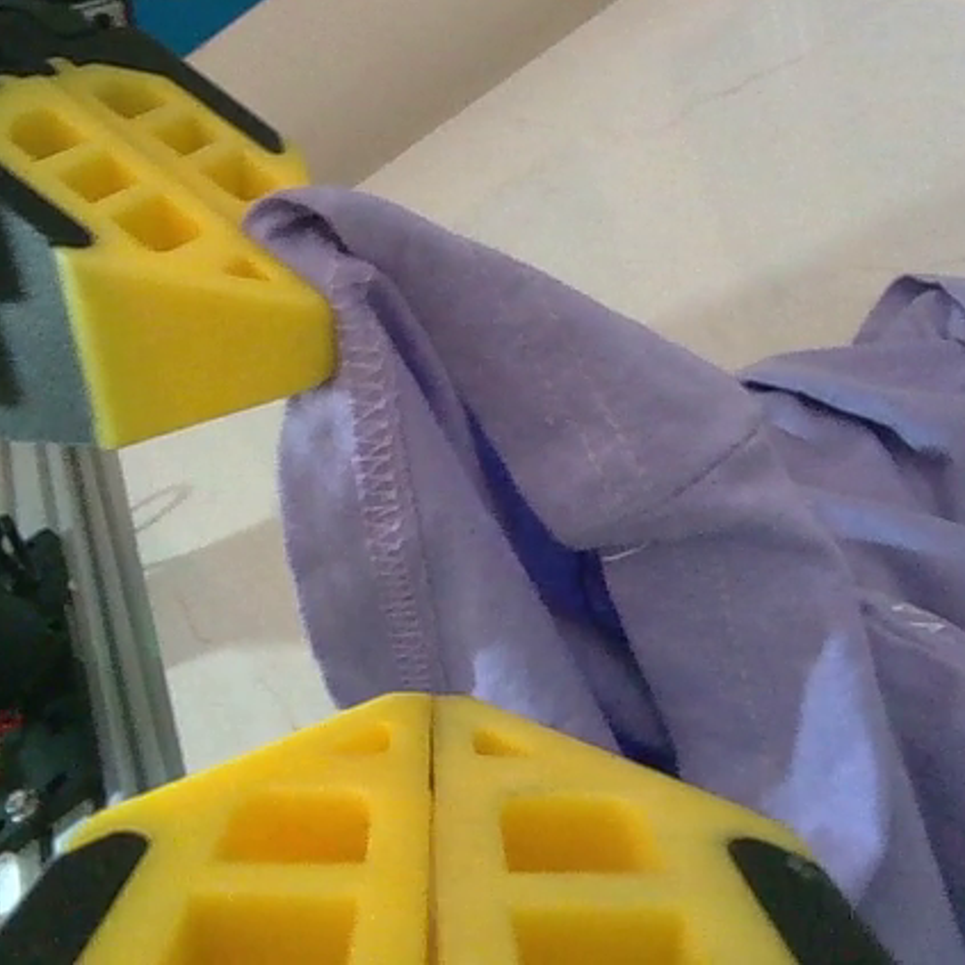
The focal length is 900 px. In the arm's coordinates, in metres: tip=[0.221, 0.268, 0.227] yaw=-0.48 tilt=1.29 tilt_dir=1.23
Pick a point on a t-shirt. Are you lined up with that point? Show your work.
T-shirt: pixel (382, 487)
Going straight down, the gripper lands: below the image
Gap right in the image: about -0.013 m
Gap up in the image: about 0.046 m
Image right, in the arm's axes = (cos(yaw), sin(yaw)) = (cos(-0.48), sin(-0.48)) = (0.887, -0.462)
Image up, in the arm's axes = (-sin(yaw), cos(yaw)) = (0.462, 0.887)
Move = gap right * image right + gap up * image up = -0.013 * (0.887, -0.462) + 0.046 * (0.462, 0.887) = (0.010, 0.047) m
New position = tip + move = (0.221, 0.268) + (0.010, 0.047) = (0.231, 0.315) m
Length of the move = sqrt(0.010^2 + 0.047^2) = 0.048 m
Lined up (within 0.02 m)? 0.048 >= 0.02, so no
